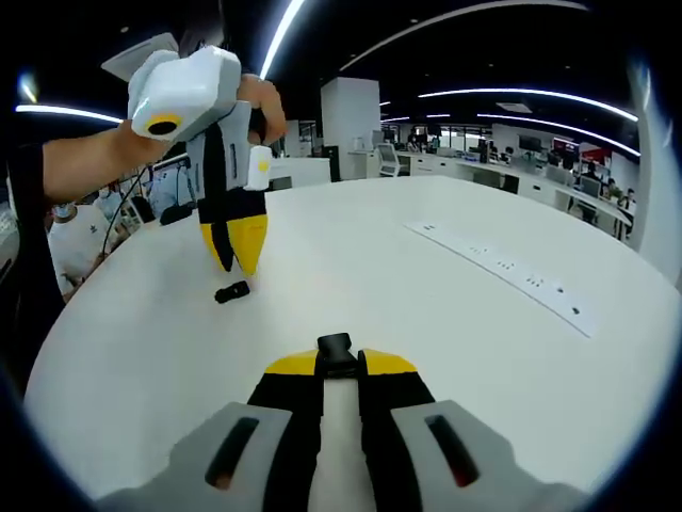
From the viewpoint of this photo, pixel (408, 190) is 54cm away.
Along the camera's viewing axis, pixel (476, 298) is 16cm out.
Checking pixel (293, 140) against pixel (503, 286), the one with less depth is pixel (503, 286).
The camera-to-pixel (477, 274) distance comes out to 19cm.
